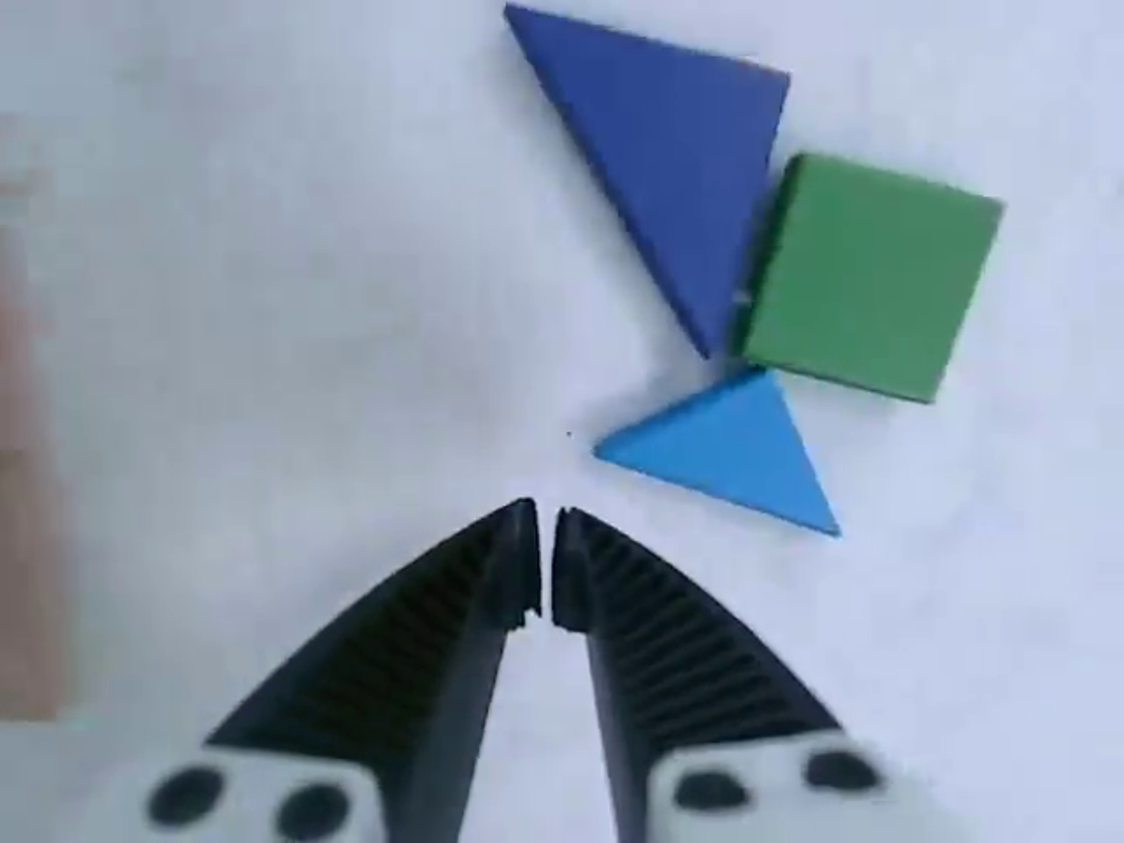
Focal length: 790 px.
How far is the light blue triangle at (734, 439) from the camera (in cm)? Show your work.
Real size: about 2.5 cm
Opposite edges: (715, 498), (757, 368)
Size in pixels = sqrt((757 - 715)^2 + (498 - 368)^2) = 137 px
Distance = focal length * real size / size in pixels = 790 * 2.5 / 137 = 14.4 cm
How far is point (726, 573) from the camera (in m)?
0.156
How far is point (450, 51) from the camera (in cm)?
13.6
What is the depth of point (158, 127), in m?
0.138
